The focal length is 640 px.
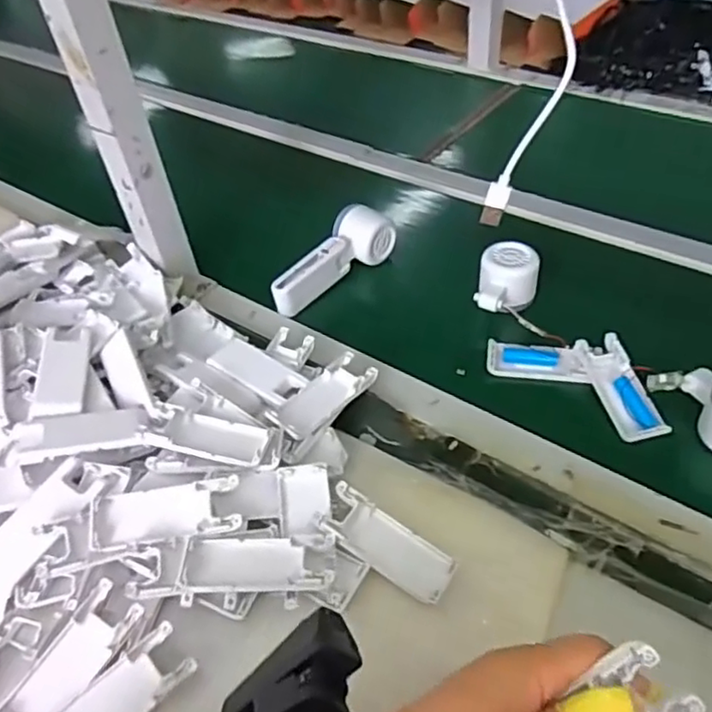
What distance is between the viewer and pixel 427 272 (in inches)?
29.02

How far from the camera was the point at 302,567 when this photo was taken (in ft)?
1.448

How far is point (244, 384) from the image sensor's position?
573 mm

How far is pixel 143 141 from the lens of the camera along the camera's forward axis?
0.619 m

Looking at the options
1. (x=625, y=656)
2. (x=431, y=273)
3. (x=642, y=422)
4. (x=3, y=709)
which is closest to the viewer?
(x=625, y=656)

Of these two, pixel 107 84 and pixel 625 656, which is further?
pixel 107 84

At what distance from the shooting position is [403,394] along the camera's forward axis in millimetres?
586

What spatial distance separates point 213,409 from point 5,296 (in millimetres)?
296

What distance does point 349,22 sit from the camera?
126.2 cm

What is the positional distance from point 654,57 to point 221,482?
3.208 feet

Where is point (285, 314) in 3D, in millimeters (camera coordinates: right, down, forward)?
(-75, -45, 683)

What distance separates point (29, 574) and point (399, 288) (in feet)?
1.530

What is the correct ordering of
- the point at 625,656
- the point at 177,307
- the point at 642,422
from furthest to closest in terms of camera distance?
the point at 177,307, the point at 642,422, the point at 625,656

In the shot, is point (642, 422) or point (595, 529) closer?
point (595, 529)

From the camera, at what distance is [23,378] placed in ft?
1.821

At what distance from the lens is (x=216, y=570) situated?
1.446 feet

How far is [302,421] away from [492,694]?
0.295 meters

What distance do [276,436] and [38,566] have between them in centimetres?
18.9

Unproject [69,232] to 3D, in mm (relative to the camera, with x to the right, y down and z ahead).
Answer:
(-327, -141, 732)

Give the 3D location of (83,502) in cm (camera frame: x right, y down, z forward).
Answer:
(-20.2, 10.9, 47.5)

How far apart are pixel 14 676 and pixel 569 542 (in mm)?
392

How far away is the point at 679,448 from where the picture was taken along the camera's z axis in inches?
21.37

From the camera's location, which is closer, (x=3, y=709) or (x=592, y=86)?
(x=3, y=709)
